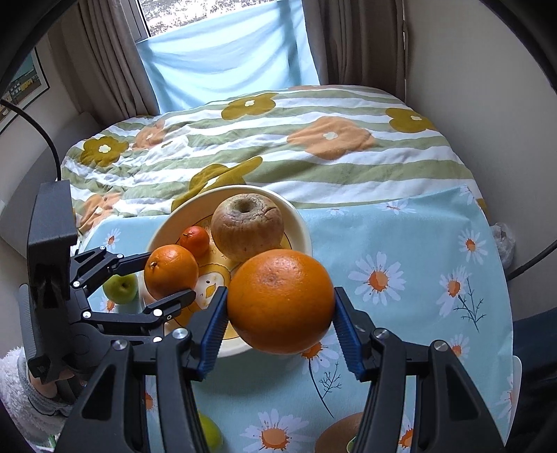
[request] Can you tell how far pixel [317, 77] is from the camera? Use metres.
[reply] 1.082
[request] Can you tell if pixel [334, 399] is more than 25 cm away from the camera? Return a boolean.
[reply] False
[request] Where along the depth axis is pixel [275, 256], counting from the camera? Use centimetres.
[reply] 10.7
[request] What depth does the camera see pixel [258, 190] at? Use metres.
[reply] 0.253
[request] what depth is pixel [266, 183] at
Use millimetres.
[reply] 559
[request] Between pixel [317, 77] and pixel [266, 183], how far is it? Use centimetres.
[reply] 107.6
